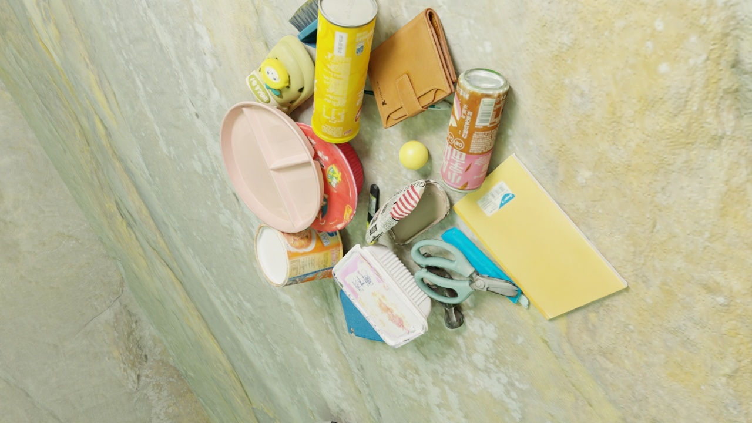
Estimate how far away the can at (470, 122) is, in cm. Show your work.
Edge pixels: (488, 68), (456, 191)
Physical size ≈ 15.2 cm
Size in pixels = √((488 − 456)² + (191 − 68)²) = 127 px
Focal length ≈ 540 px
Depth = focal length × physical size ÷ size in pixels = 540 × 15.2 ÷ 127 = 64.6 cm
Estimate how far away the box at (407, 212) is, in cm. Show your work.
Edge pixels: (366, 242), (443, 189)
Physical size ≈ 13.8 cm
Size in pixels = √((443 − 366)² + (242 − 189)²) = 93 px
Depth = focal length × physical size ÷ size in pixels = 540 × 13.8 ÷ 93 = 80.1 cm
